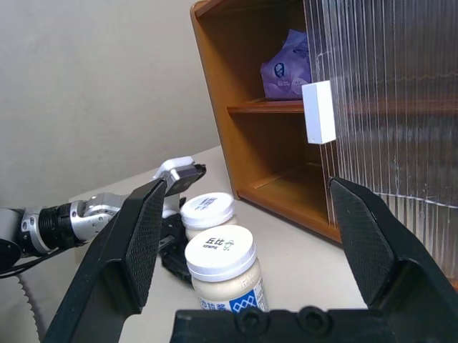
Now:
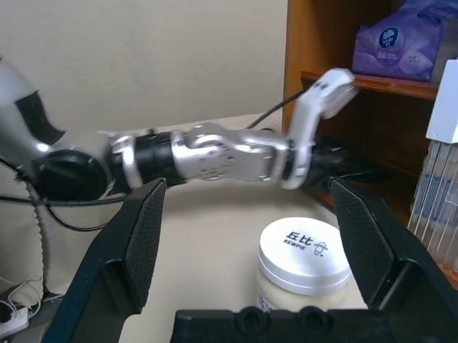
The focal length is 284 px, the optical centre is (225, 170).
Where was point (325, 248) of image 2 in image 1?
[232, 243]
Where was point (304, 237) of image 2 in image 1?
[218, 240]
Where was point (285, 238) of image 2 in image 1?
[204, 243]
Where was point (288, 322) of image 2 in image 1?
on the gripper
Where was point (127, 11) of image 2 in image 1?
[83, 83]
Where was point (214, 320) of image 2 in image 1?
on the gripper
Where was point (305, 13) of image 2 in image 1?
[216, 63]
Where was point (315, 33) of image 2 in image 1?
[229, 75]
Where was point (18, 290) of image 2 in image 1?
out of view
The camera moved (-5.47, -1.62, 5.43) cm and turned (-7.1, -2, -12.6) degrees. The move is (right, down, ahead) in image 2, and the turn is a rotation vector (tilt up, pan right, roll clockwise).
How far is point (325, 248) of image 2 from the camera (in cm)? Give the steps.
Match in image 1: (232, 243)
Lens distortion: small
Without the rotation = (232, 243) rotated by (7.1, 2, 12.6) degrees = (230, 208)
Shift in x = 230 - 325 = -95 px
Pixels from centre = 230 - 225 = 5 px
Depth = (focal length * move right - pixels from centre * move ahead) / shift = (284 * (-5.47) - 5 * 5.43) / (-95) = (-1553.48 - 27.15) / (-95) = -1580.63 / (-95) = 16.6 cm
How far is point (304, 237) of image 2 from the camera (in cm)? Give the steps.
Match in image 1: (218, 240)
Lens distortion: small
Without the rotation = (218, 240) rotated by (7.1, 2, 12.6) degrees = (217, 202)
Shift in x = 217 - 304 = -87 px
Pixels from centre = 217 - 225 = -8 px
Depth = (focal length * move right - pixels from centre * move ahead) / shift = (284 * (-5.47) - (-8) * 5.43) / (-87) = (-1553.48 - (-43.44)) / (-87) = -1510.04 / (-87) = 17.4 cm
